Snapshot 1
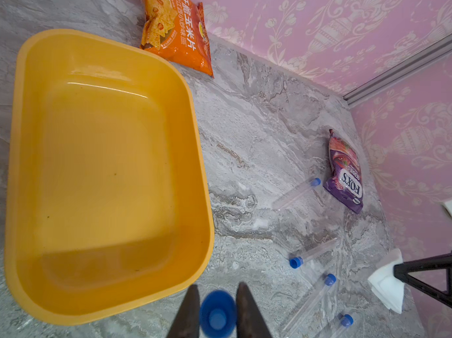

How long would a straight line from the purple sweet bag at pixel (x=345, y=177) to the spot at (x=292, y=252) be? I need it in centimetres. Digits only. 24.1
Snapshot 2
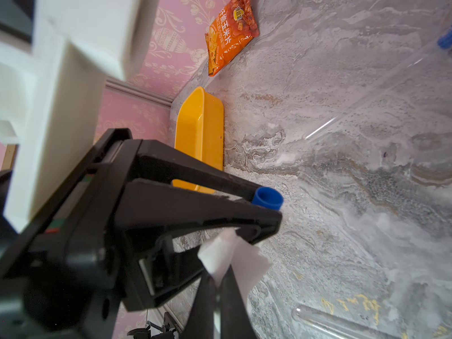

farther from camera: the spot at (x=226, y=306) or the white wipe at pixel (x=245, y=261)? white wipe at pixel (x=245, y=261)
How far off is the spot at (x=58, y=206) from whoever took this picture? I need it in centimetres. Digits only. 6.8
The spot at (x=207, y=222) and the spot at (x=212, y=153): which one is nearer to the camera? spot at (x=207, y=222)
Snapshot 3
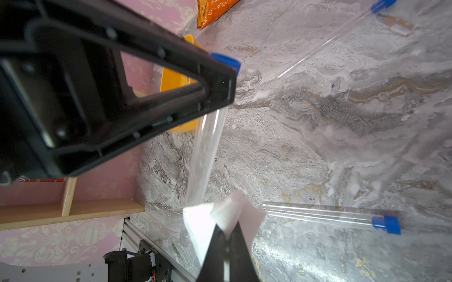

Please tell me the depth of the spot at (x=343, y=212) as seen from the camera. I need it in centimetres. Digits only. 19.8
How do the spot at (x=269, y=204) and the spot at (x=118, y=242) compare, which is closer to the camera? spot at (x=269, y=204)
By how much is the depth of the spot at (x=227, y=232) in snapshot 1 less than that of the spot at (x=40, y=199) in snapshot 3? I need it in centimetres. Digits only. 20.2
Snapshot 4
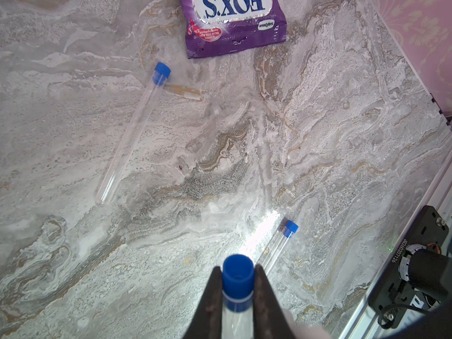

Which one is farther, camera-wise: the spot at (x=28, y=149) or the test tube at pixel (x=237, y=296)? spot at (x=28, y=149)
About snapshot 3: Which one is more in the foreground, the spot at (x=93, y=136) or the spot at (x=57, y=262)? spot at (x=93, y=136)
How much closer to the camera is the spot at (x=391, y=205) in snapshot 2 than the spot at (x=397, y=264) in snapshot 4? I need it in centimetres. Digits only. 10.8
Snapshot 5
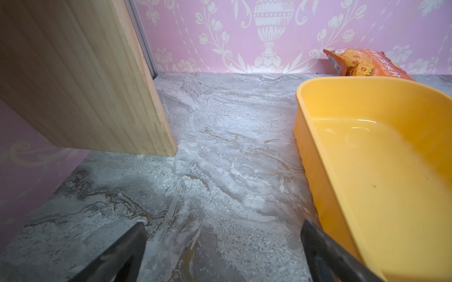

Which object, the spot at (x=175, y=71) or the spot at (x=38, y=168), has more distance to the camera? spot at (x=175, y=71)
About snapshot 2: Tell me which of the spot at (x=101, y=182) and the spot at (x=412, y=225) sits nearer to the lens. spot at (x=101, y=182)
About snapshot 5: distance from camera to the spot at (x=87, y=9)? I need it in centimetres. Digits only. 11.5
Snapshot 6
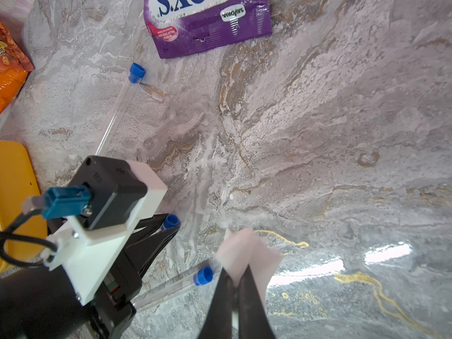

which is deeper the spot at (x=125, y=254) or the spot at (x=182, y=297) spot at (x=182, y=297)
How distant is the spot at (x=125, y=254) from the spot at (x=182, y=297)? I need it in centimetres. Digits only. 12.4
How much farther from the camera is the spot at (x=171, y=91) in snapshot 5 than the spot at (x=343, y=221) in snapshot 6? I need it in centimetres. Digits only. 19.8
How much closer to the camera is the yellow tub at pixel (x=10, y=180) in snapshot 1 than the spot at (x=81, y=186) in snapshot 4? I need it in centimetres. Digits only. 6.7
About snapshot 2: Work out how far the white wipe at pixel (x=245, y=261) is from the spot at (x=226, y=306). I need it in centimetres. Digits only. 3.2
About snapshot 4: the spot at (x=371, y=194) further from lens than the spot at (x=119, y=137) yes
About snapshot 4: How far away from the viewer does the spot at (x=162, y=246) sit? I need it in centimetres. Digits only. 23.3
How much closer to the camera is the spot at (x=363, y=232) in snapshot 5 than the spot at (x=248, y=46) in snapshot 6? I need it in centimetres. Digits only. 3.5
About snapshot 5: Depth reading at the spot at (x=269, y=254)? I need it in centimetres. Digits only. 14.2
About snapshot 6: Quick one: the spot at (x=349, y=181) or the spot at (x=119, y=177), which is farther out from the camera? spot at (x=349, y=181)
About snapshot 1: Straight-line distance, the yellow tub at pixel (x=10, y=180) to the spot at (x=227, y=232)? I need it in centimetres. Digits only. 24.5
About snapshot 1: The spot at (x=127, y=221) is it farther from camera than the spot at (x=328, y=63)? no
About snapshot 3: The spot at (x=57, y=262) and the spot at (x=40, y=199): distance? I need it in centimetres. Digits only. 21.5
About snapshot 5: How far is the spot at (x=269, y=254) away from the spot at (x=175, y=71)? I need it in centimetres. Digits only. 45.4
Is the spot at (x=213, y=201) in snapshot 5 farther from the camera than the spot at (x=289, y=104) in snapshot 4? no
